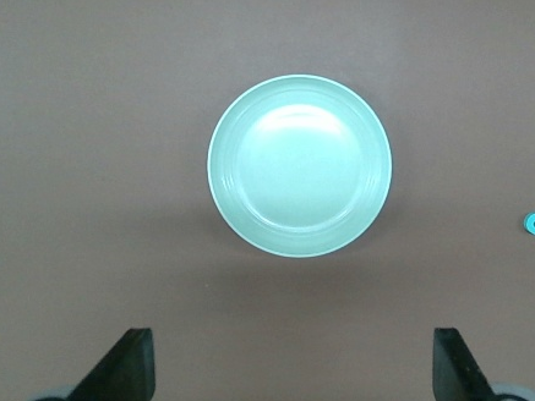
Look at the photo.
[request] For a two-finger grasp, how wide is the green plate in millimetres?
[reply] About 199mm.
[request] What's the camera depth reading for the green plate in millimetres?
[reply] About 528mm.
